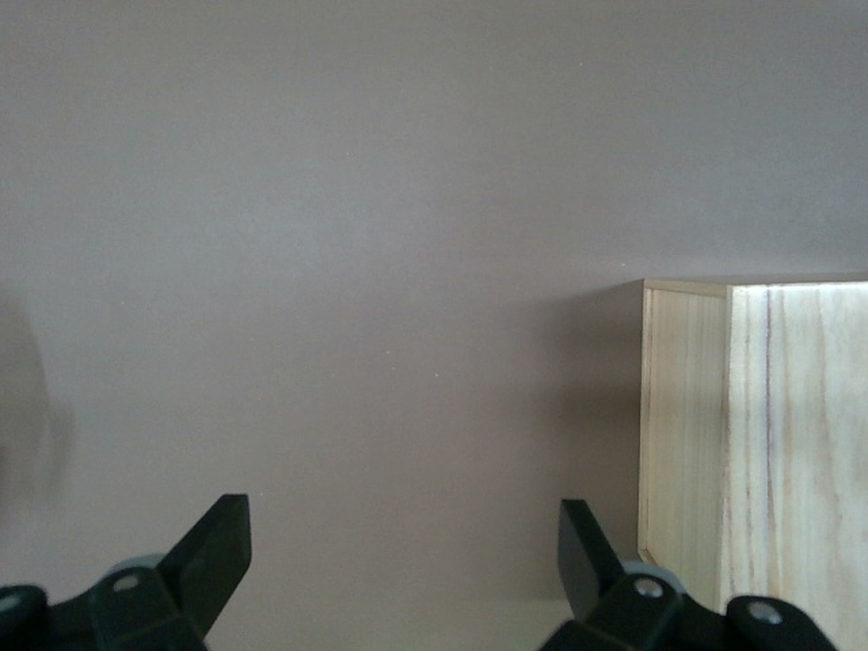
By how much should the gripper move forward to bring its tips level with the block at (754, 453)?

Roughly 260 millimeters ahead of the tips.

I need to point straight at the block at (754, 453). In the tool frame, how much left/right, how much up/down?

It's 270 millimeters right and 61 millimeters down in the gripper's frame.

